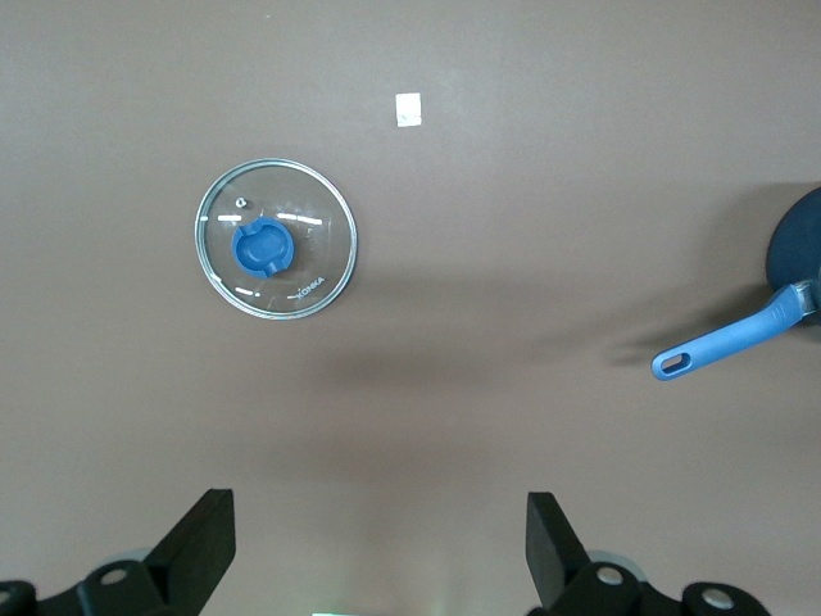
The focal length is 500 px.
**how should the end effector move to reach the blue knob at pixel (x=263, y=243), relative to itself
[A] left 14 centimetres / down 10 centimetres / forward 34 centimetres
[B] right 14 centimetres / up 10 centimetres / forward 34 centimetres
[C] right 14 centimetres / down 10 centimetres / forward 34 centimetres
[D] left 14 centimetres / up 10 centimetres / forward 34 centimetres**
D

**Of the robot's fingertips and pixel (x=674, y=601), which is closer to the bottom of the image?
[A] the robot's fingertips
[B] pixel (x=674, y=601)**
B

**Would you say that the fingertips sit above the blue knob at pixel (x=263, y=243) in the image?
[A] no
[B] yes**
A

